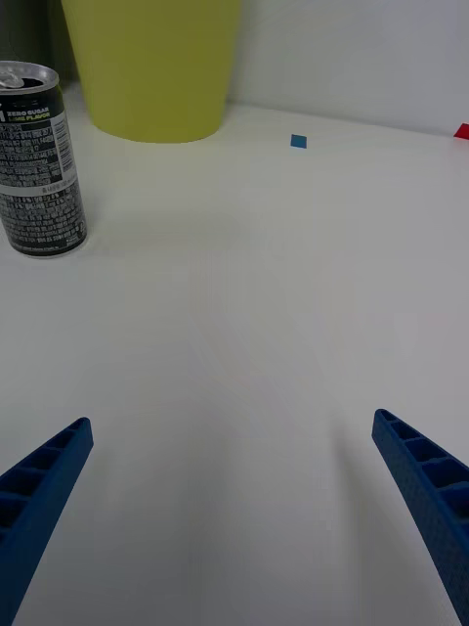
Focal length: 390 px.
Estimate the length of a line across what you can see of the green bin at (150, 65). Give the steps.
True span: about 15.8 cm
Opposite edges: (78, 71), (231, 71)
Apparent span = 231 - 78 = 153 px
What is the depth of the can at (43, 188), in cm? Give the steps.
True span: about 10.9 cm
Opposite edges: (43, 66), (43, 255)
Apparent span = 255 - 66 = 189 px
Distance = focal length * true span / apparent span = 390 * 10.9 / 189 = 22.5 cm
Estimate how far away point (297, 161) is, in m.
0.415
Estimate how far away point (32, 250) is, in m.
0.250
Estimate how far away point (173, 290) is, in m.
0.250
